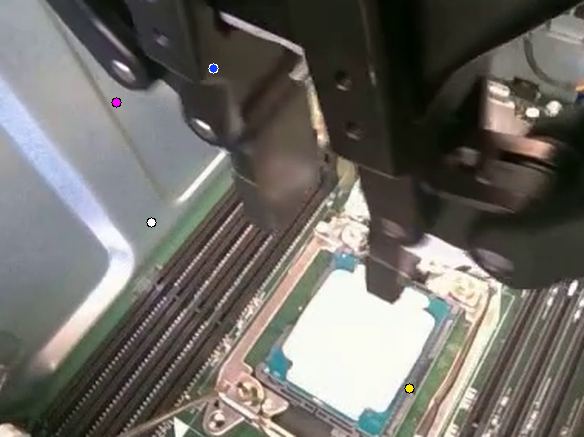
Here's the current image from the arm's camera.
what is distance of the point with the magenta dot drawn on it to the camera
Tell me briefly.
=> Depth: 203 mm.
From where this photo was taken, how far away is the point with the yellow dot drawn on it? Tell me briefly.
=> Around 200 mm.
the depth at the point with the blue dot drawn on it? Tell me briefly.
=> The depth is 100 mm.
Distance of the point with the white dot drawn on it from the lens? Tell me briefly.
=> That's 241 mm.
